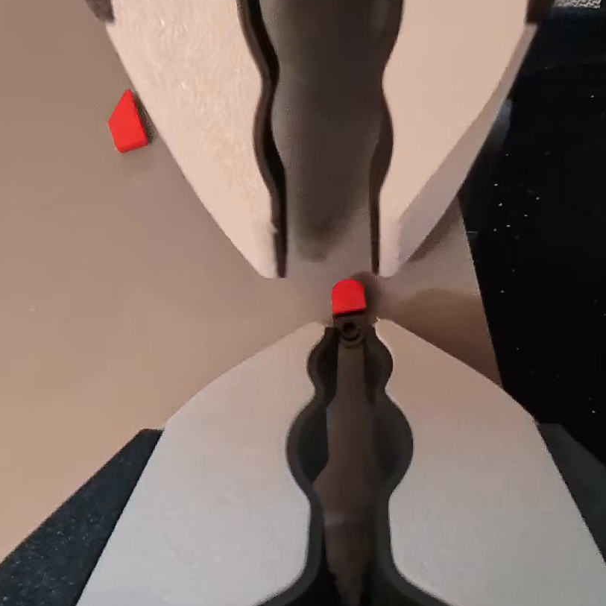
range offset the spot at pixel (179, 336) behind the spot at pixel (322, 329) (mm): 29
farther from lens, the spot at pixel (411, 15) or the spot at pixel (369, 279): spot at pixel (369, 279)
the spot at pixel (322, 329) distance from the spot at pixel (317, 428) (mm): 27
spatial distance the spot at pixel (279, 534) to the spot at pixel (369, 279) (mm): 86
how much farther the spot at pixel (308, 299) is than the spot at pixel (317, 428) (mm): 50
the spot at pixel (279, 534) z distance from camera (mm): 75
3D dist the spot at pixel (411, 15) to the spot at pixel (308, 299) (mm): 68
